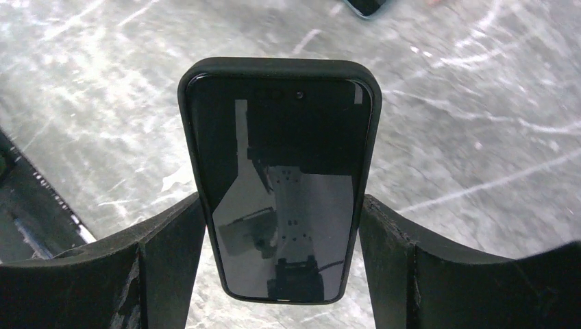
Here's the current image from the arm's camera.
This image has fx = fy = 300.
Measured across, the phone seen at x=281, y=114 comes to 7.5 centimeters.
The distance between the lens and the phone seen at x=281, y=114 is 11.3 centimeters.
